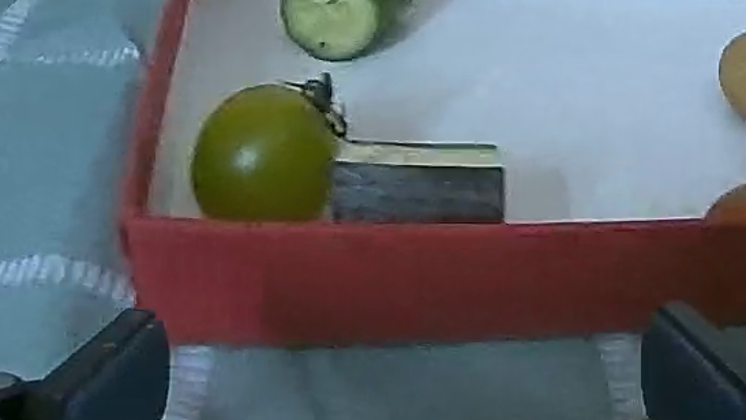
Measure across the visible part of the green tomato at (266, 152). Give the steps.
Physical size ≈ 3.2 cm
Edges: (194, 152), (336, 152)
Size in the image = 336 − 194 = 142 px
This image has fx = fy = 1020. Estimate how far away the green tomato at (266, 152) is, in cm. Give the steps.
Distance from the camera = focal length × physical size ÷ size in the image = 1020 × 3.2 ÷ 142 = 23.0 cm
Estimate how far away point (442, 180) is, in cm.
20.3
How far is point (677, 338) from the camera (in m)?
0.12
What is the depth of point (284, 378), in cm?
20.0
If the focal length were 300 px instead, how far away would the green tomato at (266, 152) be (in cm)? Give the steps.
Distance from the camera = focal length × physical size ÷ size in the image = 300 × 3.2 ÷ 142 = 6.8 cm
